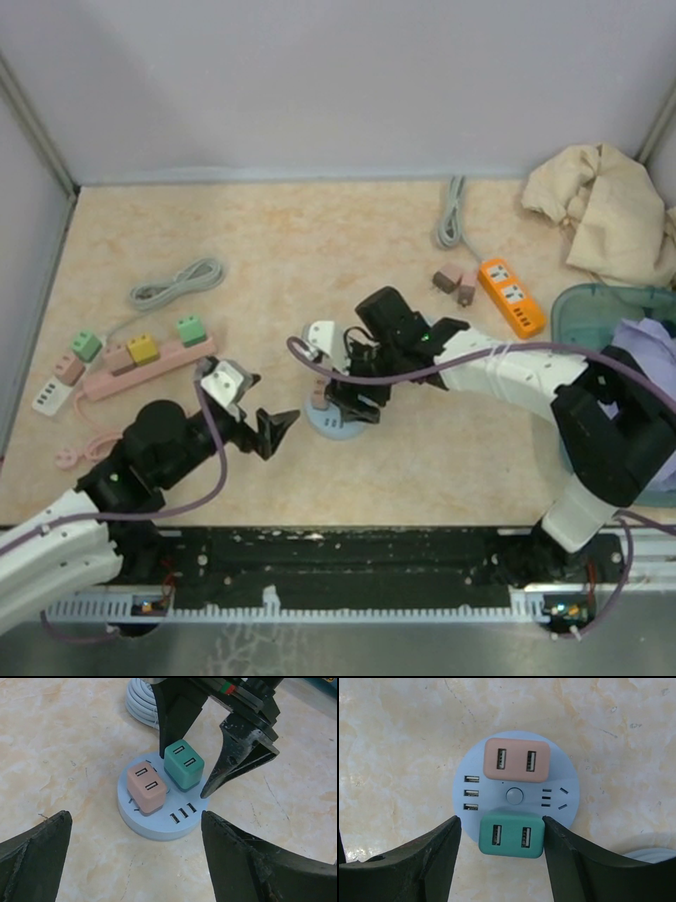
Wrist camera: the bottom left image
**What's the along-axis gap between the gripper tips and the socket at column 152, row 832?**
Approximately 5.0 centimetres.

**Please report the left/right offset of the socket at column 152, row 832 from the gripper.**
Right 1.8 centimetres.

